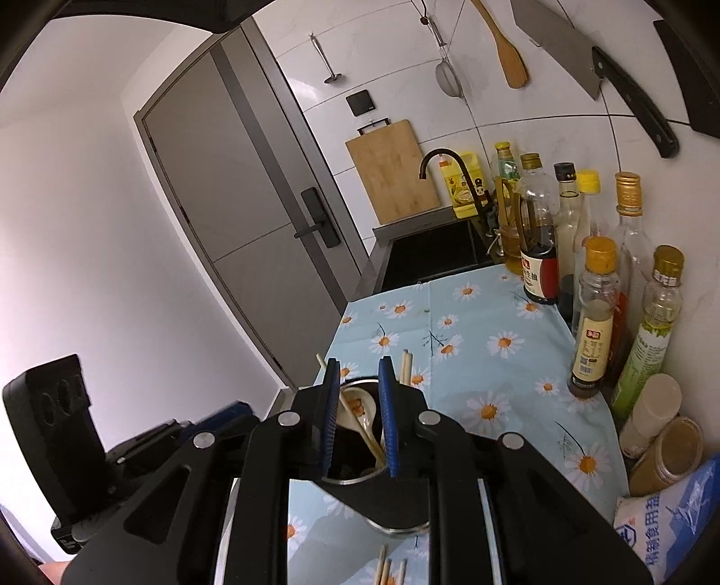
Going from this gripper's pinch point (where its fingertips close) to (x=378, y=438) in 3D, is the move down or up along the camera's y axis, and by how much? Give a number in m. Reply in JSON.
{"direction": "down", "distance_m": 0.094}

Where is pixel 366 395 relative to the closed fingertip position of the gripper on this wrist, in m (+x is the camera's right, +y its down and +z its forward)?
(0.008, 0.049, 0.105)

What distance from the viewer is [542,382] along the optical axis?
30.4 centimetres

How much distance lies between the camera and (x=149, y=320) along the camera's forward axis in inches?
43.57

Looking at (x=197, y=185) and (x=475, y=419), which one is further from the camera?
(x=197, y=185)

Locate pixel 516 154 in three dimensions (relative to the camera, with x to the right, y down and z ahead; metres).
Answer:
(0.395, -0.358, 0.533)

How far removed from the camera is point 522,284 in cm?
49.5

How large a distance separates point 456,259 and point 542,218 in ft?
1.197

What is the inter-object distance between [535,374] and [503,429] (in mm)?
97

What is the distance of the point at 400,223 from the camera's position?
105.8 cm

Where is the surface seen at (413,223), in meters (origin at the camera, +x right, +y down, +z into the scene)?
(0.221, -0.294, 1.038)

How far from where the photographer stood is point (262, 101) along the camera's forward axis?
2.986ft

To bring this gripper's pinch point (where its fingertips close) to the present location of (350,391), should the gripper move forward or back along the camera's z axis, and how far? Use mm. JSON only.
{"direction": "forward", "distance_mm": 108}

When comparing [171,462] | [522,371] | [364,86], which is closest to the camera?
[171,462]

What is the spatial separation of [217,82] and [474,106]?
3.668 feet

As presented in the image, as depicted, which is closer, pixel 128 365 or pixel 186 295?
pixel 128 365

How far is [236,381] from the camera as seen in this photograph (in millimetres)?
1547

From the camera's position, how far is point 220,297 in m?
1.545

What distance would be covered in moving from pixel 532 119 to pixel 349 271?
3.345ft

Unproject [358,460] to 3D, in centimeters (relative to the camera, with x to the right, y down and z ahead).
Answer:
(0.2, 16.3, 24.6)

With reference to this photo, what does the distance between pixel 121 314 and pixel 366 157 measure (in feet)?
4.296

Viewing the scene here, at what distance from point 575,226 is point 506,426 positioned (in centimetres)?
28.2

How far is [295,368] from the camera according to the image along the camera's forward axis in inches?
69.90

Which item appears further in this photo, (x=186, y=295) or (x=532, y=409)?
(x=186, y=295)

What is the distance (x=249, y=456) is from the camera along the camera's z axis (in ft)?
0.199

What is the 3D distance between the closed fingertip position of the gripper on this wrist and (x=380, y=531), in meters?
0.249

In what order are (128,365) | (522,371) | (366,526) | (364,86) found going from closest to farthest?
(366,526) → (522,371) → (364,86) → (128,365)
